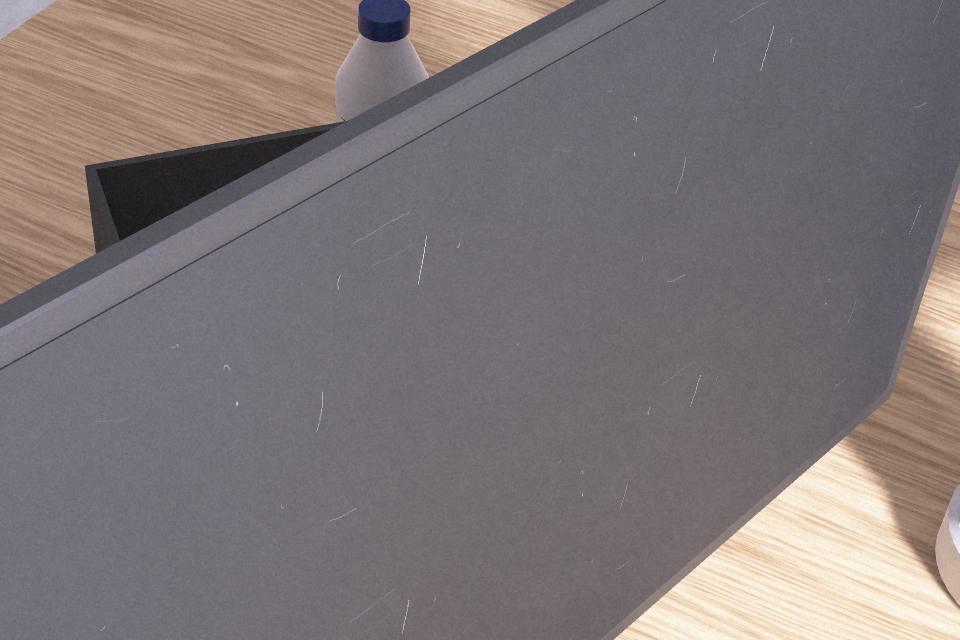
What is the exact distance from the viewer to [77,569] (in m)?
0.386

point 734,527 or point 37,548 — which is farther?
point 734,527

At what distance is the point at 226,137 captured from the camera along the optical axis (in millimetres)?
1110

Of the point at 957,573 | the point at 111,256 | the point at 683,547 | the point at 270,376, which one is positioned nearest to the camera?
the point at 111,256

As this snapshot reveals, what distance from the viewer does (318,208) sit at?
0.383 meters

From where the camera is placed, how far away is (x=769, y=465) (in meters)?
0.724

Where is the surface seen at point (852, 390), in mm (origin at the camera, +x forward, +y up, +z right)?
(757, -32, 172)

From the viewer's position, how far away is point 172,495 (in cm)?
39.9

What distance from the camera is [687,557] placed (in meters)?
0.705

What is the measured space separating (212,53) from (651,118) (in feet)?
2.480

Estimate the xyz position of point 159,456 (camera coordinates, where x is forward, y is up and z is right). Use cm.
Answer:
(38.7, -3.2, -7.5)

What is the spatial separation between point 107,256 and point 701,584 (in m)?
0.562

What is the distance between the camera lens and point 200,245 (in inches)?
14.13

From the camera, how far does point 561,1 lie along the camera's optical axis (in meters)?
1.264

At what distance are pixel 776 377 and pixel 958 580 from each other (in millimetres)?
238

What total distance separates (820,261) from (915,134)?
0.064 metres

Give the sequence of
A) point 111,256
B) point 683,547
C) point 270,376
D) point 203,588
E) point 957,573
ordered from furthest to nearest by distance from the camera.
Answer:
point 957,573, point 683,547, point 203,588, point 270,376, point 111,256

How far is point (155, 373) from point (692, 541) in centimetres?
37.8

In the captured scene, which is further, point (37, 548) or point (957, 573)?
point (957, 573)

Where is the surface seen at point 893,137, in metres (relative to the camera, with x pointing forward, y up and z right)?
(0.631, 0.070, 0.159)

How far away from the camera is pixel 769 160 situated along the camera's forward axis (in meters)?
0.557

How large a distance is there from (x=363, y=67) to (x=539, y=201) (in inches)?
20.15

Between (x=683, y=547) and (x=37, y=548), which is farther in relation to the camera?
(x=683, y=547)
